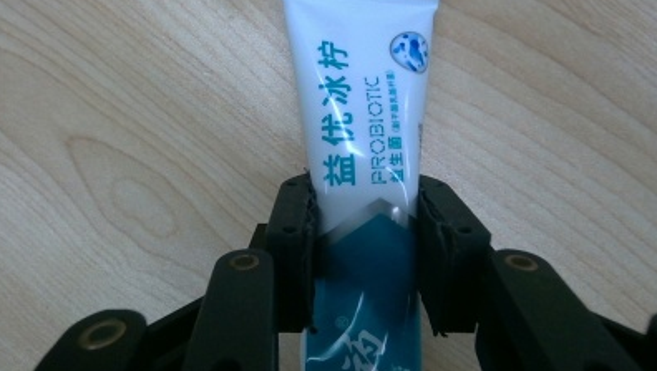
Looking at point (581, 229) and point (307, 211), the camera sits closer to point (307, 211).
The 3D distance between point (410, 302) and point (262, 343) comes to 0.042 m.
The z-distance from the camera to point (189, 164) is 0.113 m.
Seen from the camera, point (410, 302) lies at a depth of 0.082 m.
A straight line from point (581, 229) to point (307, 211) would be 0.091 m long.
